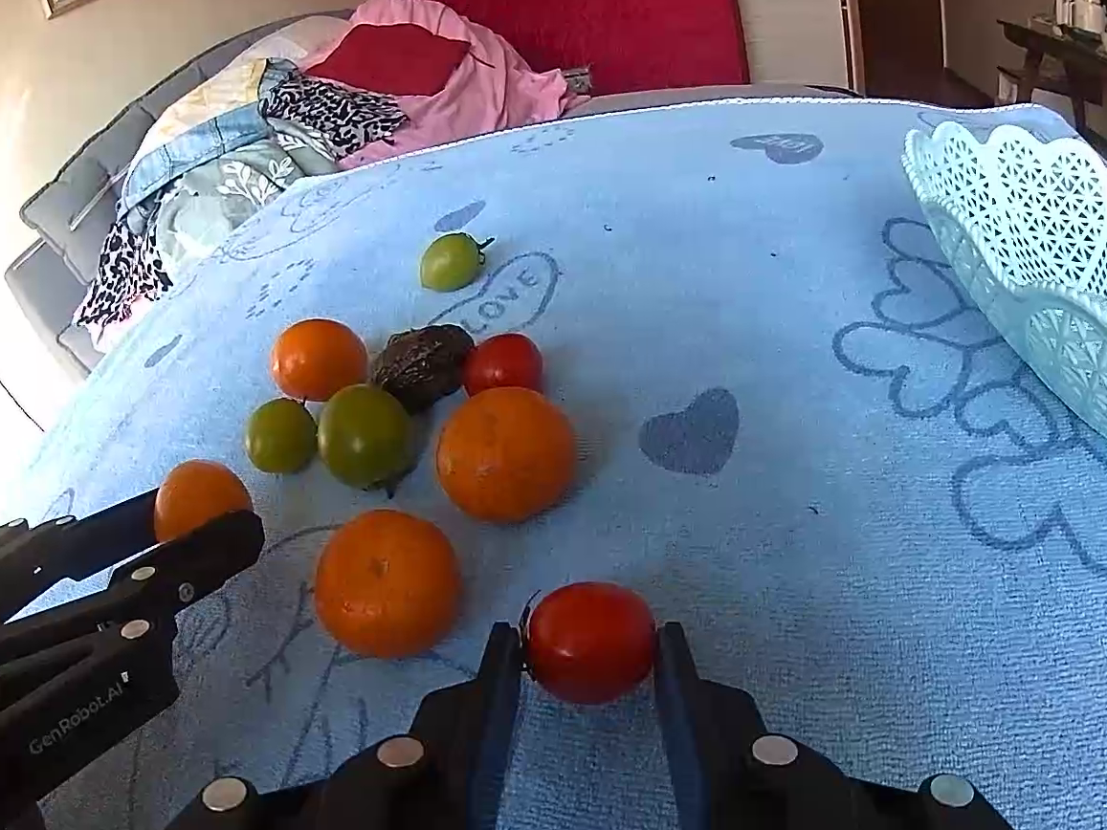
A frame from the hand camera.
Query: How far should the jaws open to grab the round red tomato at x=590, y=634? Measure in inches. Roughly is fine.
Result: About 1 in.
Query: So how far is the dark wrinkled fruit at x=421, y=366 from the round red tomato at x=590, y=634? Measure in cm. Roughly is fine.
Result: About 12 cm.
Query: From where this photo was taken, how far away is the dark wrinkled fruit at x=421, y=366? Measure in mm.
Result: About 192 mm.
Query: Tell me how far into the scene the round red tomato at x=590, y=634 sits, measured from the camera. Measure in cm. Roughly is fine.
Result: About 11 cm.
